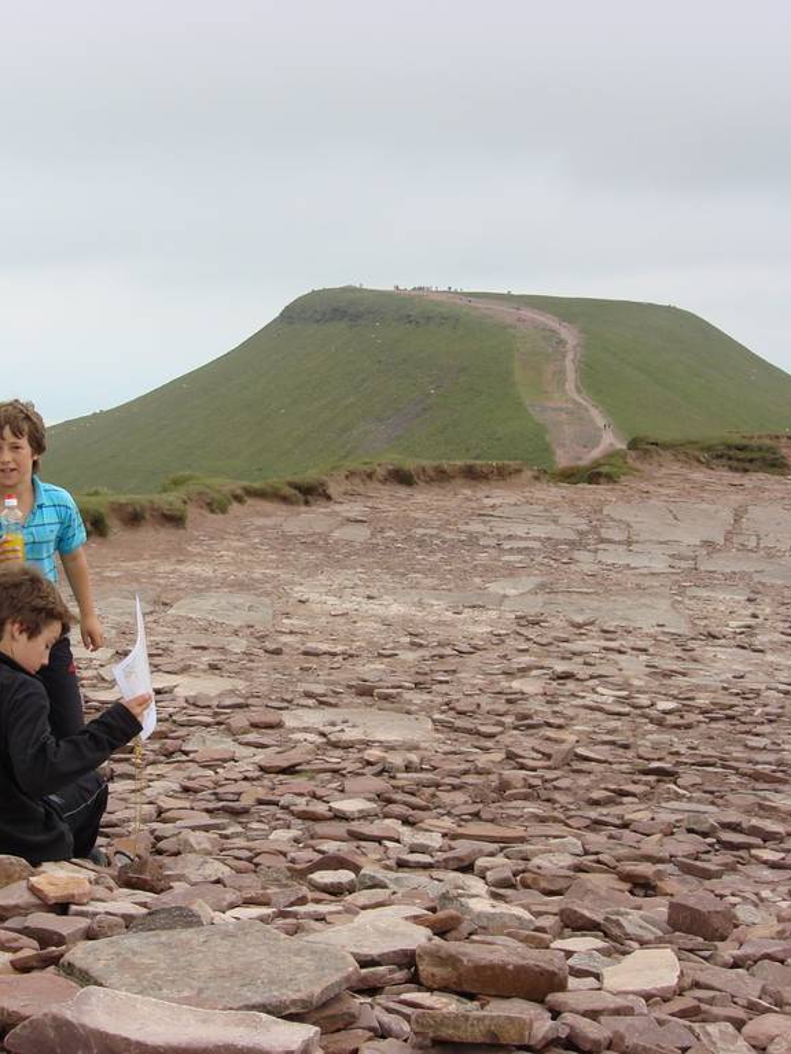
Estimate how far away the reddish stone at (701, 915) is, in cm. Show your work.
Edges: (666, 917), (735, 917)
Physical span ≈ 26.4 cm
Span in the image = 735 − 666 = 69 px
Focal length ≈ 1230 px
Distance = focal length × physical span ÷ span in the image = 1230 × 26.4 ÷ 69 = 470.6 cm
